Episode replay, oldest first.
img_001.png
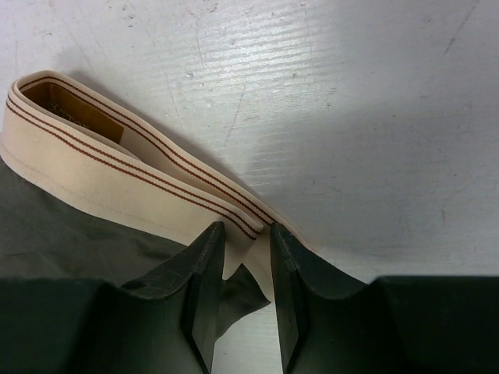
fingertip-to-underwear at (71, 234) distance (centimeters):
11.7
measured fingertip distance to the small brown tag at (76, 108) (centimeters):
9.6
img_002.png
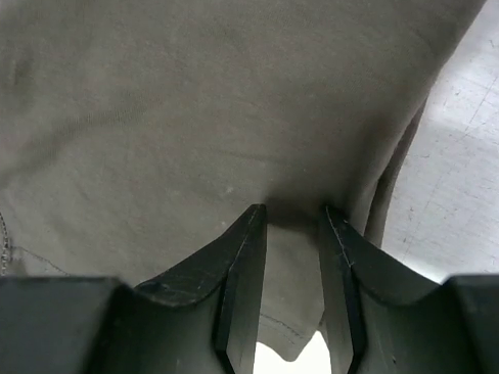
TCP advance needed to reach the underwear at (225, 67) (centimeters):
2.3
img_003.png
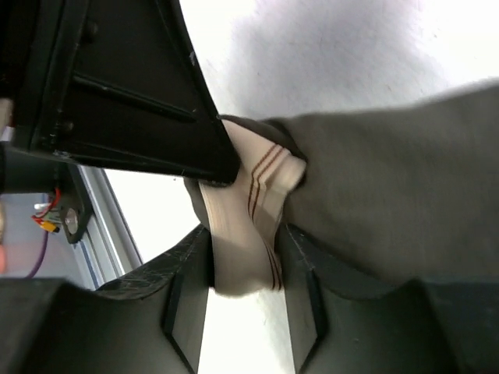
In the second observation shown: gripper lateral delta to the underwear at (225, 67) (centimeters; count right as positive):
-1.9
